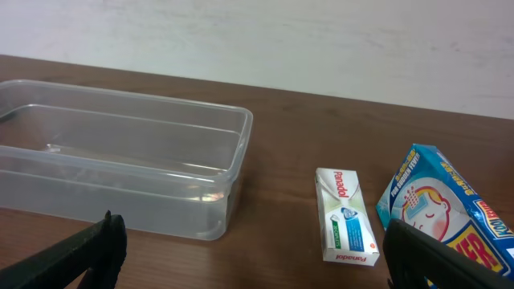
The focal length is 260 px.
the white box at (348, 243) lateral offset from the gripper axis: 0.092 m right
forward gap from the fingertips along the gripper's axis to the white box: 0.121 m
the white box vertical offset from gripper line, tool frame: 0.125 m down
